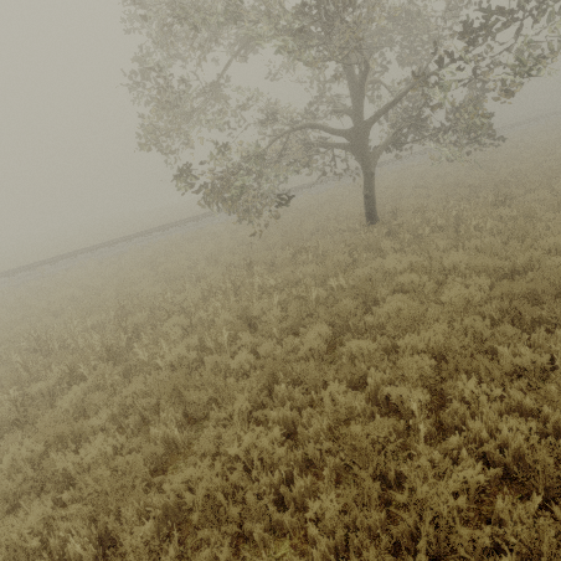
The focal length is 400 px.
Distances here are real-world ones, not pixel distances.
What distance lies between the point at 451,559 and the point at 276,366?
10.7 feet

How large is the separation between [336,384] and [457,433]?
1745 mm

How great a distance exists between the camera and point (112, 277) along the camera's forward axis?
16.7 metres

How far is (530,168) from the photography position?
16917mm

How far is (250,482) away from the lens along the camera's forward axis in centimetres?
476

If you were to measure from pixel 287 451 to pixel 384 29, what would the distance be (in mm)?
14587

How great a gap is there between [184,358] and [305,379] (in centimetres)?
281

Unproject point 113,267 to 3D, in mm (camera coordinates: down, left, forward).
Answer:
(-658, 7701, 18334)

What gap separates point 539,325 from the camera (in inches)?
256

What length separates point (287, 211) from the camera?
21671mm

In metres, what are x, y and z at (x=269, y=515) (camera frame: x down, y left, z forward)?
(2.54, 0.11, 4.54)

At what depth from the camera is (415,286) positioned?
8.33m

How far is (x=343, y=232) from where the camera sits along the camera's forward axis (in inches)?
596

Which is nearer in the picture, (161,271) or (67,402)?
(67,402)

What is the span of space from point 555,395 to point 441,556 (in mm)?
2161

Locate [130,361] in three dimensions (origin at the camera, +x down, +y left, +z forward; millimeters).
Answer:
(1656, 3103, 8397)

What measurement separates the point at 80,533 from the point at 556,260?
29.2ft

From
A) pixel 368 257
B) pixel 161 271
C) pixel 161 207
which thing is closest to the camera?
pixel 368 257

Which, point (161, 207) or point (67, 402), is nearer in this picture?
point (67, 402)

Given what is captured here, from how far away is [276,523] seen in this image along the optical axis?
14.2 feet

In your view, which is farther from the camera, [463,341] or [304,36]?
[304,36]

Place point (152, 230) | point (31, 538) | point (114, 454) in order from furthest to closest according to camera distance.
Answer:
point (152, 230) > point (114, 454) > point (31, 538)

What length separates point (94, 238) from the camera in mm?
31893
